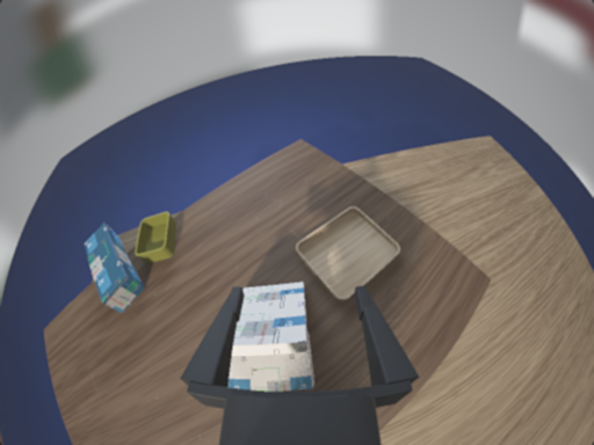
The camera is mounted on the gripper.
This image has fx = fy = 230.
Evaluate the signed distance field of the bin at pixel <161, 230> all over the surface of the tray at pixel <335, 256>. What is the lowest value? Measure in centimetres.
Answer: 18.2 cm
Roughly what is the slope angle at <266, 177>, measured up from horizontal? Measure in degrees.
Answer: 0 degrees
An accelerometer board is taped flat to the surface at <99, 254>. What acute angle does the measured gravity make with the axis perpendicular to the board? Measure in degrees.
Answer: 0 degrees
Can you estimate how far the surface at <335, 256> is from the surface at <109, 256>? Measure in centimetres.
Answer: 32.4 cm
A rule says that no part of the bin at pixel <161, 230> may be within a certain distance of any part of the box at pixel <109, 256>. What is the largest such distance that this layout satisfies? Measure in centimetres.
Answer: 2.2 cm
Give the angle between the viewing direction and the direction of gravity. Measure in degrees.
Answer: 36 degrees
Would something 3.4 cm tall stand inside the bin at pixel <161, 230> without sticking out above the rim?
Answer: no
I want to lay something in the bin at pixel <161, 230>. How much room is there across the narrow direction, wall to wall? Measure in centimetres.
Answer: 5.4 cm
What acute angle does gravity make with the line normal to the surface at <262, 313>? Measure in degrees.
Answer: 51 degrees
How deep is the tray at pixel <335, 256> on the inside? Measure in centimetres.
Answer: 0.9 cm
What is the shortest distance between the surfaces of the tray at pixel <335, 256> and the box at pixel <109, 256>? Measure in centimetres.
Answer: 22.7 cm
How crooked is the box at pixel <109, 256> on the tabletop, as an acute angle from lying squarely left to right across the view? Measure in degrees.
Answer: 40 degrees
